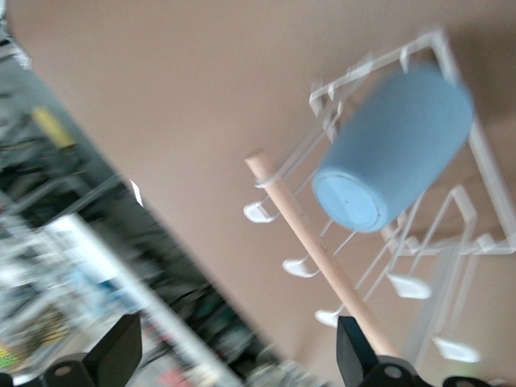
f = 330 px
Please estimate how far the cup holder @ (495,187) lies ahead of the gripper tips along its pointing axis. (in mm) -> Approximately 147 millimetres
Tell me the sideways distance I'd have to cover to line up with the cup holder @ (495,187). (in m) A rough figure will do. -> Right 0.23 metres
